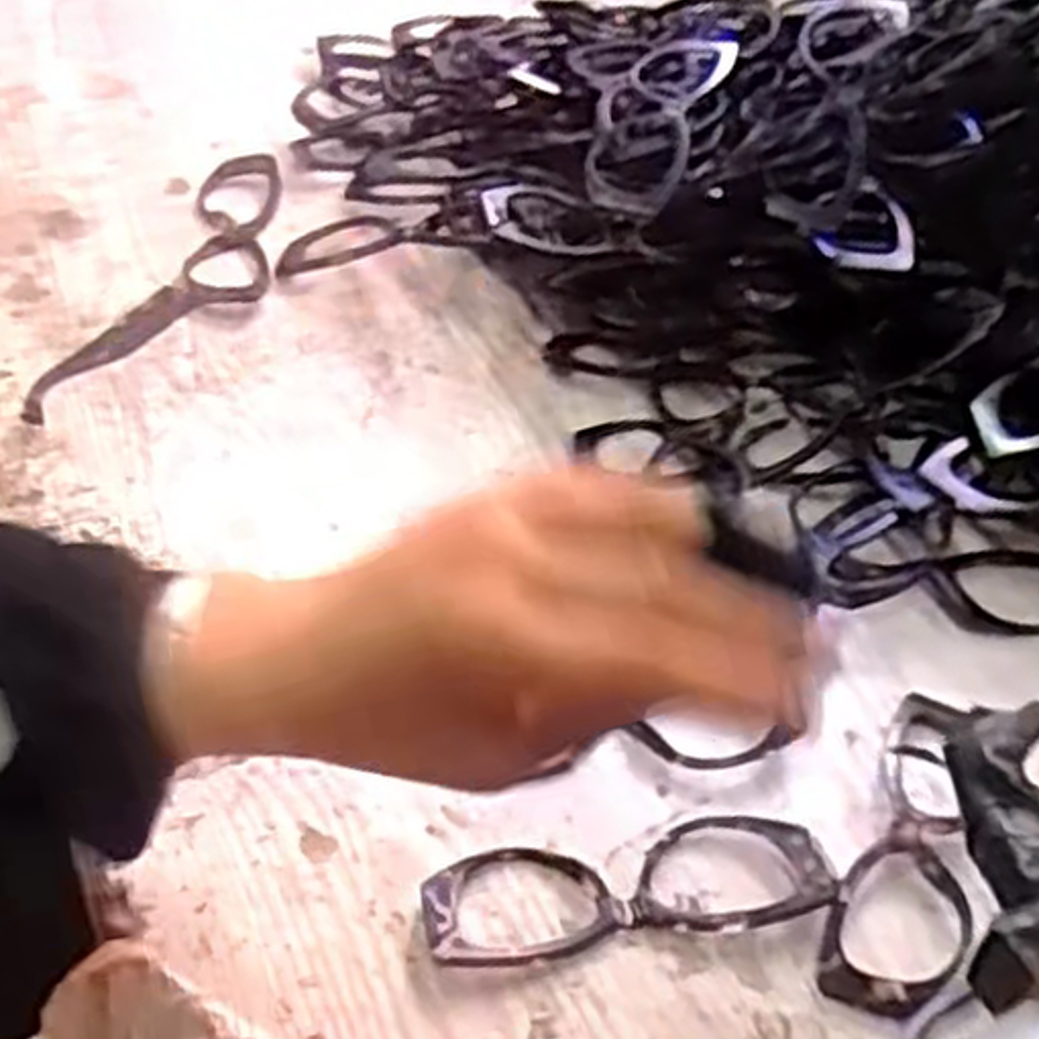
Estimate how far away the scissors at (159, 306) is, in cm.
77.7
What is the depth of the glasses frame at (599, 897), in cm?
52.0
